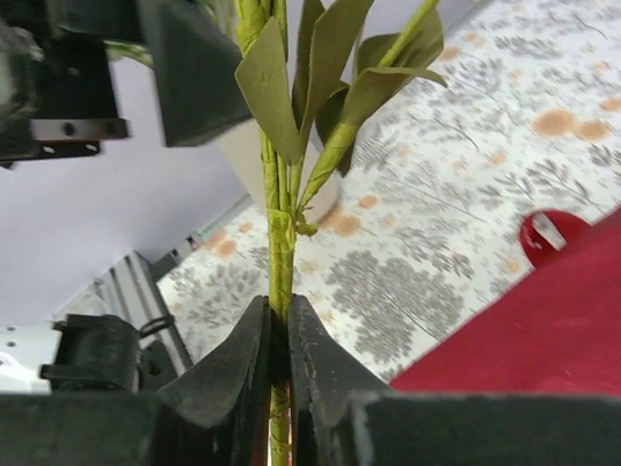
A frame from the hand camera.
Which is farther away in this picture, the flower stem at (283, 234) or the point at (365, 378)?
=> The flower stem at (283, 234).
